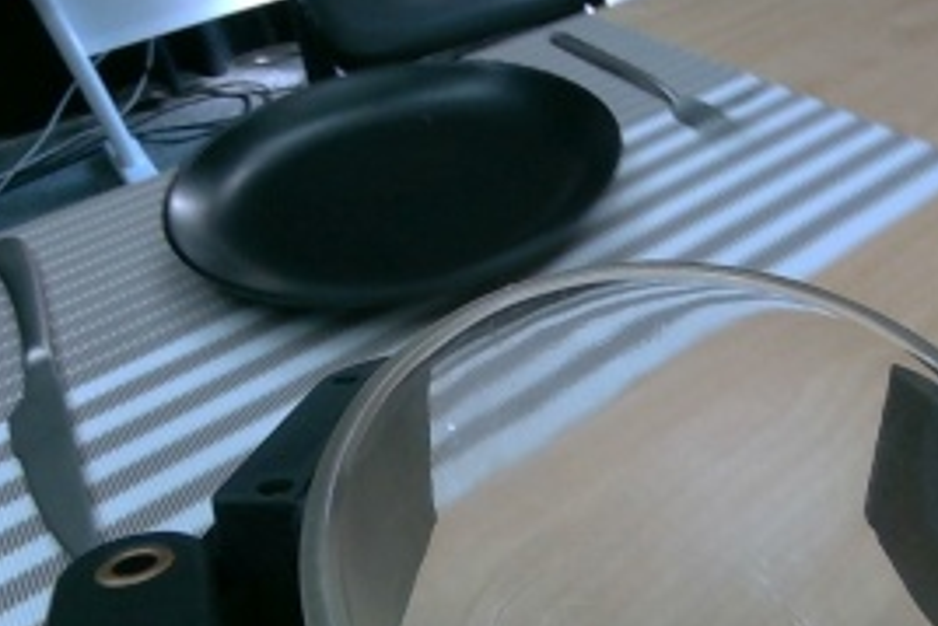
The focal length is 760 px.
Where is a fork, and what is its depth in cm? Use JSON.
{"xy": [691, 110], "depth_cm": 42.3}
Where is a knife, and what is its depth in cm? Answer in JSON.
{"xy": [43, 438], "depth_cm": 27.8}
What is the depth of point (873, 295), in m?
0.31
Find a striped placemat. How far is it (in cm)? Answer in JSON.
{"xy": [190, 365], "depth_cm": 30.6}
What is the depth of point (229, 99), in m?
1.84
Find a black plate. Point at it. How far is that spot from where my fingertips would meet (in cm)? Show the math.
Where the fingertips would meet: pixel (649, 428), depth ≈ 11.2 cm
Black plate: pixel (397, 187), depth ≈ 37.3 cm
Forward = object depth − fingertip depth = 37.3 − 11.2 = 26.1 cm
Right of the fingertips ≈ -9.9 cm
Down from the fingertips ≈ -10.3 cm
Total distance = √(forward² + right² + down²) = √(26.1² + (-9.9)² + (-10.3)²) = 29.8 cm
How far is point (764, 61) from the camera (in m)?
0.47
